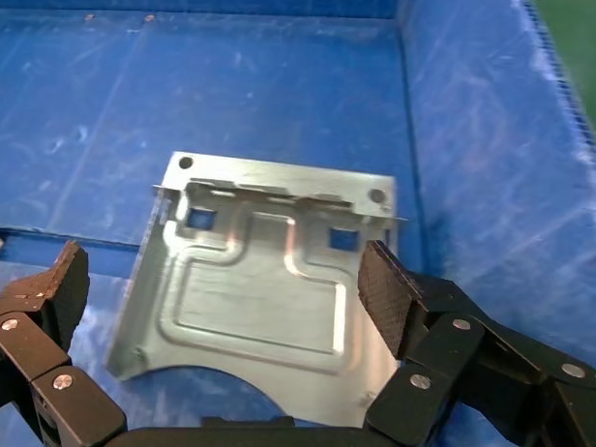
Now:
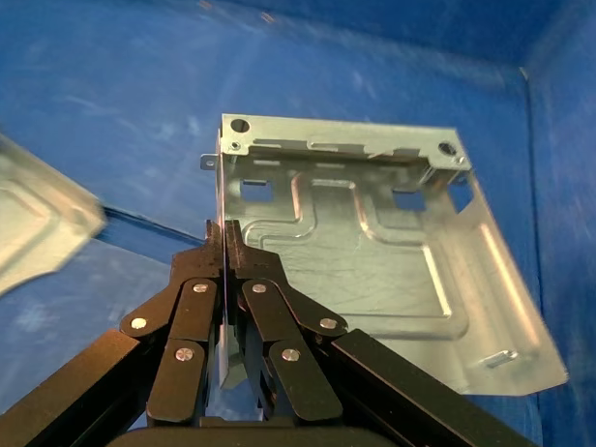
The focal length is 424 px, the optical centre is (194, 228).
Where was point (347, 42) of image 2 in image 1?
[228, 25]
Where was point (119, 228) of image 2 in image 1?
[17, 245]
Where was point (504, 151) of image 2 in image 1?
[382, 99]
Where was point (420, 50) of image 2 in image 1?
[297, 20]
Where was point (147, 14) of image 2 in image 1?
[36, 37]
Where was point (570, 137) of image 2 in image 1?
[430, 74]
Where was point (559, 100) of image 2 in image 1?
[421, 41]
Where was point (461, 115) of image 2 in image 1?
[340, 73]
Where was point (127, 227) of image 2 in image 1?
[25, 243]
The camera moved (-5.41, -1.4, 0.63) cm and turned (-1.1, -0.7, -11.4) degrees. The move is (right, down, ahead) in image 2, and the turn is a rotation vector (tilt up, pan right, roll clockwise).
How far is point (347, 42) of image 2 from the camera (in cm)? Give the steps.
Same point in image 1: (228, 25)
Lens distortion: small
Without the rotation = (228, 25) rotated by (1.1, 0.7, 11.4) degrees = (274, 26)
Parallax in x = 274 - 347 = -73 px
Pixels from centre = 274 - 194 = 80 px
Depth = (focal length * move right - pixels from centre * move ahead) / parallax = (424 * (-5.41) - 80 * 0.63) / (-73) = (-2293.84 - 50.4) / (-73) = -2344.24 / (-73) = 32.1 cm
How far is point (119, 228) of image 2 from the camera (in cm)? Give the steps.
Same point in image 1: (17, 245)
Lens distortion: small
Without the rotation = (17, 245) rotated by (1.1, 0.7, 11.4) degrees = (24, 202)
Parallax in x = 24 - 119 = -95 px
Pixels from centre = 24 - 194 = -170 px
Depth = (focal length * move right - pixels from centre * move ahead) / parallax = (424 * (-5.41) - (-170) * 0.63) / (-95) = (-2293.84 - (-107.1)) / (-95) = -2186.74 / (-95) = 23.0 cm
